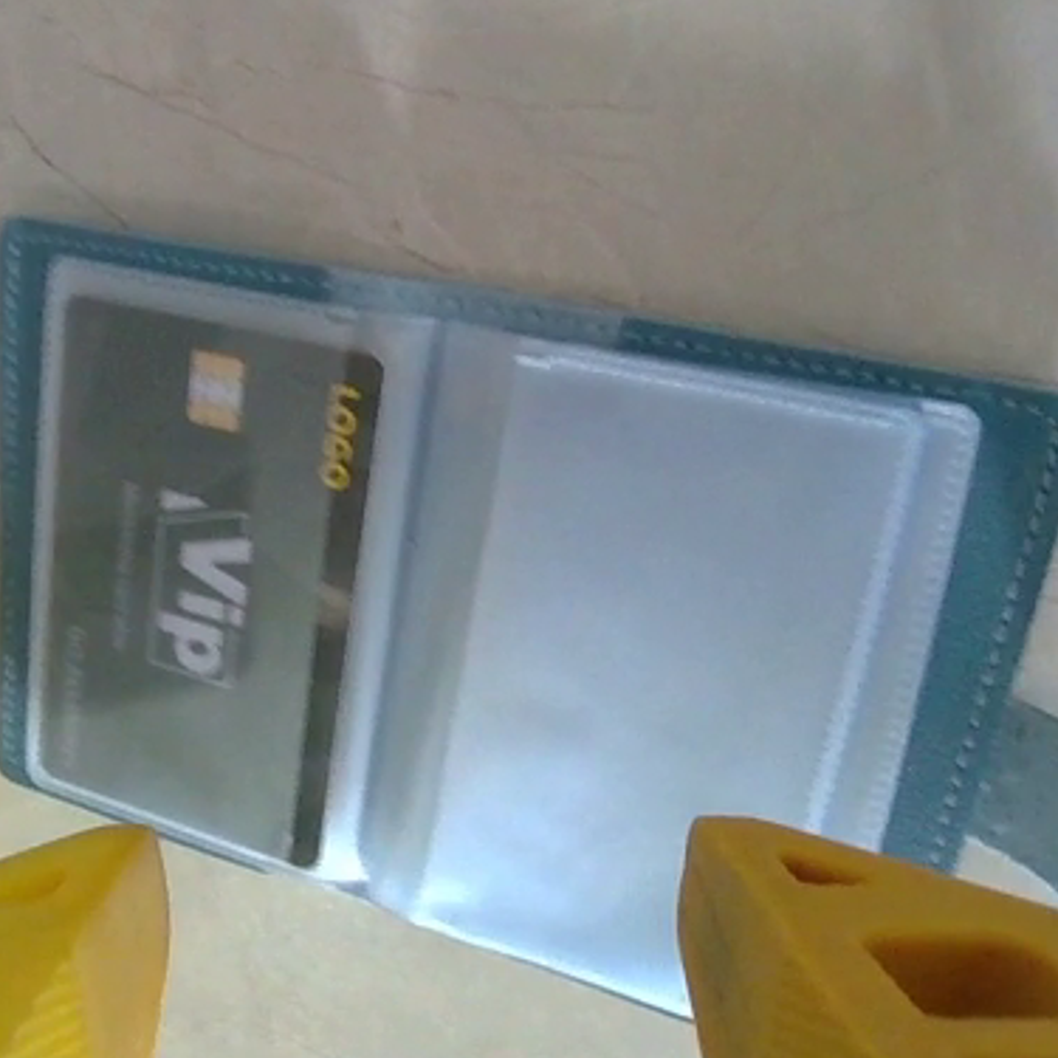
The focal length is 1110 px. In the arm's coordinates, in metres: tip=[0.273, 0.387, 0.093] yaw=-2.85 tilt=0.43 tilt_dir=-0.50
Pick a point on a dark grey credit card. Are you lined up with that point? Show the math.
Dark grey credit card: at (210, 475)
Going straight down, the gripper lands at: (563, 646)
Offset right in the picture ≈ -0.054 m
Offset up in the picture ≈ 0.022 m
Picture right, in the arm's axes = (cos(yaw), sin(yaw)) = (cos(-2.85), sin(-2.85)) = (-0.958, -0.287)
Picture up, in the arm's axes = (-sin(yaw), cos(yaw)) = (0.287, -0.958)
Move = offset right · picture right + offset up · picture up = -0.054 · (-0.958, -0.287) + 0.022 · (0.287, -0.958) = (0.058, -0.006) m
Goal = tip + move = (0.273, 0.387) + (0.058, -0.006) = (0.331, 0.381) m
Length of the move = √(0.058² + (-0.006)²) = 0.058 m
Lined up (within 0.02 m)? 0.058 ≥ 0.02, so no
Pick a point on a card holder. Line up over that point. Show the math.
Card holder: at (661, 582)
Going straight down, the gripper lands at: (563, 646)
Offset right in the picture ≈ 0.014 m
Offset up in the picture ≈ 0.011 m
Picture right, in the arm's axes = (cos(yaw), sin(yaw)) = (cos(-2.85), sin(-2.85)) = (-0.958, -0.287)
Picture up, in the arm's axes = (-sin(yaw), cos(yaw)) = (0.287, -0.958)
Move = offset right · picture right + offset up · picture up = 0.014 · (-0.958, -0.287) + 0.011 · (0.287, -0.958) = (-0.010, -0.015) m
Goal = tip + move = (0.273, 0.387) + (-0.010, -0.015) = (0.263, 0.372) m
Length of the move = √((-0.010)² + (-0.015)²) = 0.018 m
Lined up before the move (within 0.02 m)? 0.018 < 0.02, so yes
